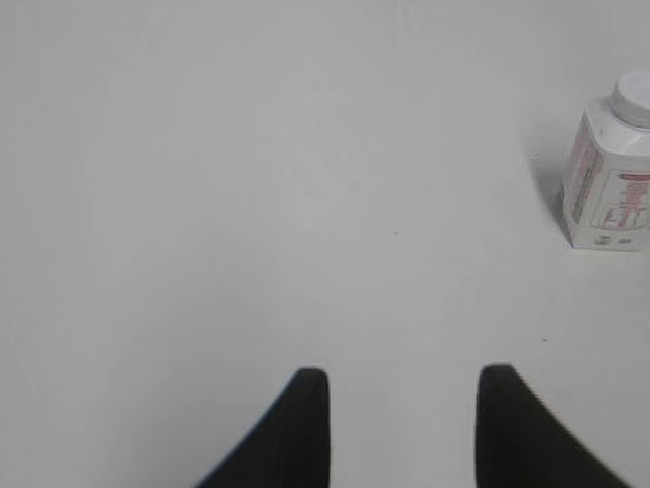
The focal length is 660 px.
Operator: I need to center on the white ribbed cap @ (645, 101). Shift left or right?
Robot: right
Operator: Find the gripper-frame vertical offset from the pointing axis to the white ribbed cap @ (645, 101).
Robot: up by 1.0 cm
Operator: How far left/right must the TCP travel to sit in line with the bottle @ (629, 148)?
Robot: right by 12.6 cm
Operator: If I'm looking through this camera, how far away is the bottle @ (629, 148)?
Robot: 36.3 cm
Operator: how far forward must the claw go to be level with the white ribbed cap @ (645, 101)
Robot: 25.9 cm
